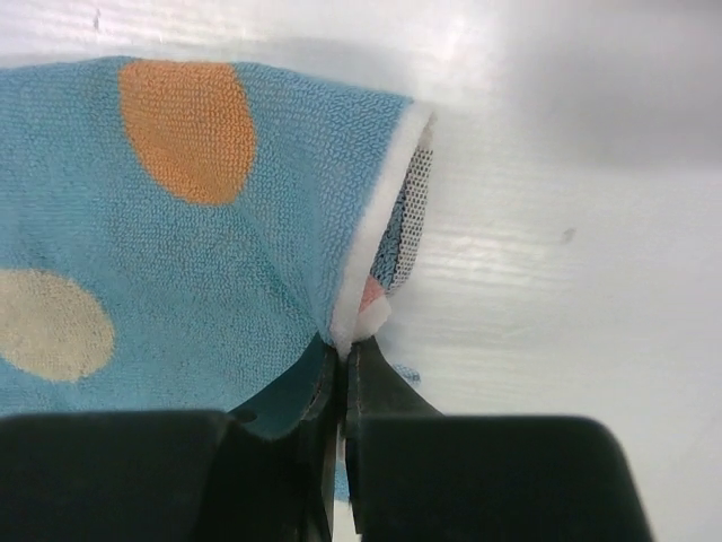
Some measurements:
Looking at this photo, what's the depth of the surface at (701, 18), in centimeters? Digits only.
13.0

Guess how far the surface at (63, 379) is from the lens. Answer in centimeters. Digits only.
15.1

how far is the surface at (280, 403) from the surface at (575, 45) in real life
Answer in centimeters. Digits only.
13.2

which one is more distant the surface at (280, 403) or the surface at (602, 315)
surface at (602, 315)

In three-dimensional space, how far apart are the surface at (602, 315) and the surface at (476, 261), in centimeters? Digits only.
5.5

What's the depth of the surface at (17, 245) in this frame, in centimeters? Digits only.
13.4

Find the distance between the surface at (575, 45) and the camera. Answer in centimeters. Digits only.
13.2

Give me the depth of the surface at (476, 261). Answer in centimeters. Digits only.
15.7

